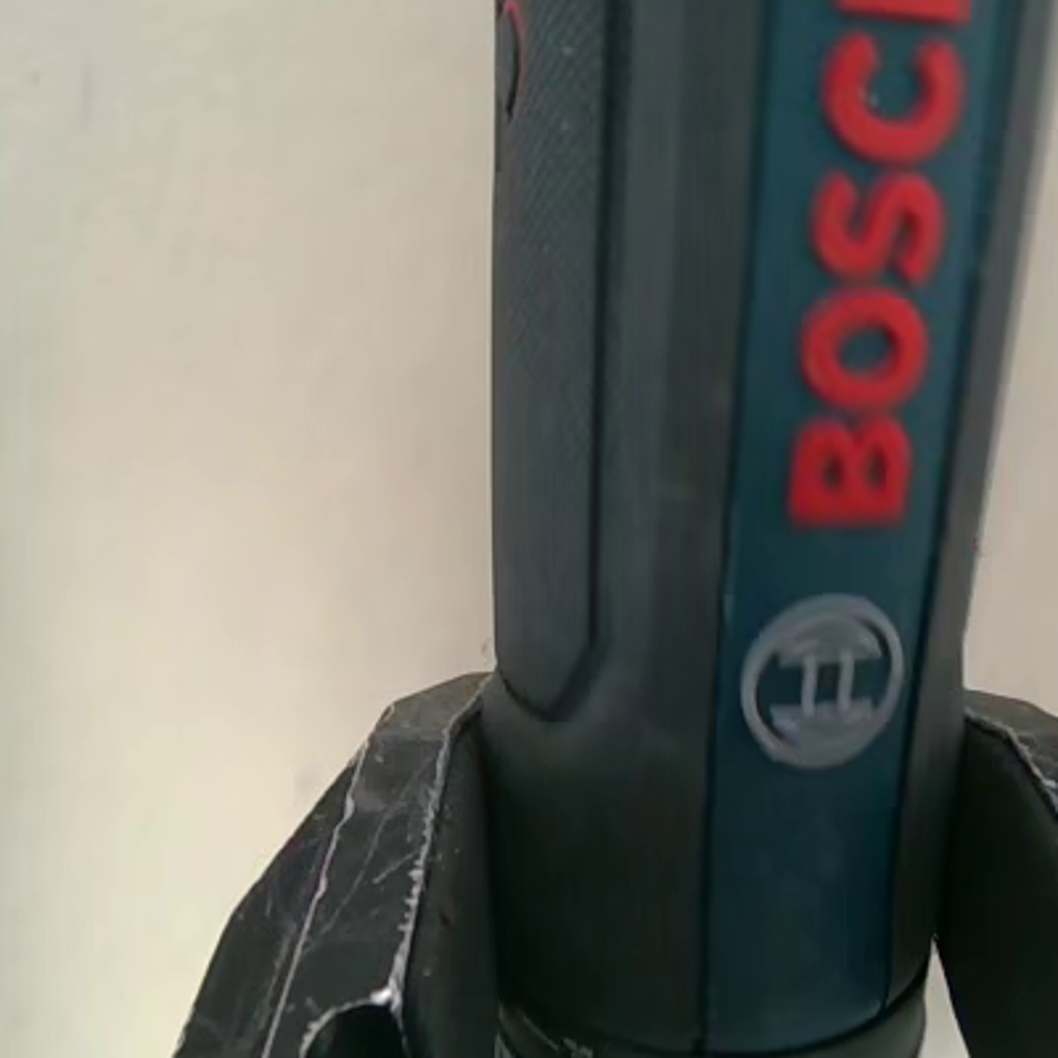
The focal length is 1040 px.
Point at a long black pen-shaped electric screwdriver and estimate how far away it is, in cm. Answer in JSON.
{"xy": [765, 160], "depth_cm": 5.7}
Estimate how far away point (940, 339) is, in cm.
6.3
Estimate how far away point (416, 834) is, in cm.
6.7
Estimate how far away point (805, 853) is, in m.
0.071
